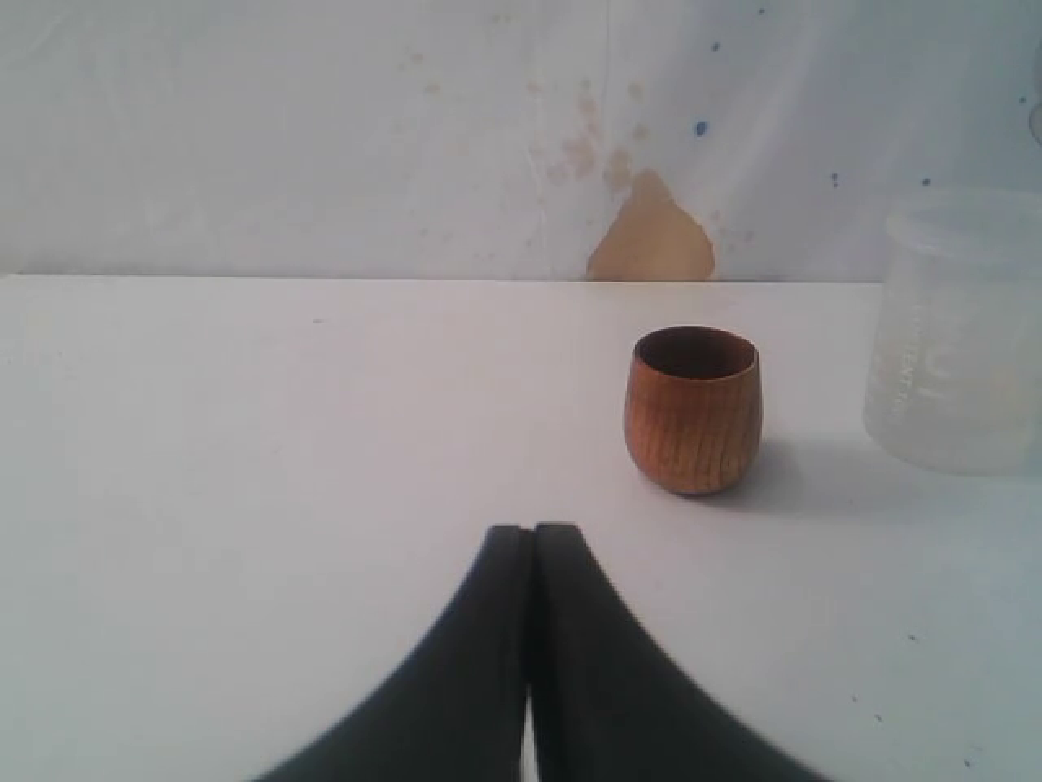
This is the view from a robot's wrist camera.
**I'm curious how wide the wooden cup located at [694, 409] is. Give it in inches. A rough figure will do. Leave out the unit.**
3

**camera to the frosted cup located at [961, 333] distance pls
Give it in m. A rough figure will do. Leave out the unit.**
0.43

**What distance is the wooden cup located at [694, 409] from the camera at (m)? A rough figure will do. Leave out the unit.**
0.41

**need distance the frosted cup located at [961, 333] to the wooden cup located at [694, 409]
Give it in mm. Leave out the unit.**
153

